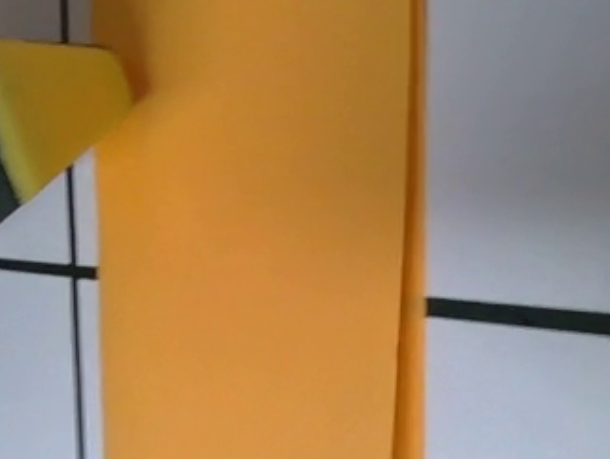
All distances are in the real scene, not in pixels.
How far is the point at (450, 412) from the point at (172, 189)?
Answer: about 8.8 cm
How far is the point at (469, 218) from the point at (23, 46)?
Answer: about 9.7 cm
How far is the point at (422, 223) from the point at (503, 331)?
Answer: about 2.5 cm
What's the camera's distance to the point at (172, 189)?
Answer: about 18.6 cm
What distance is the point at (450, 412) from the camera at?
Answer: about 14.1 cm
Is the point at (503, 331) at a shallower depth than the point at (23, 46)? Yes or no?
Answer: yes
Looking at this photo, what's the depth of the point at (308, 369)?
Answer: about 16.2 cm
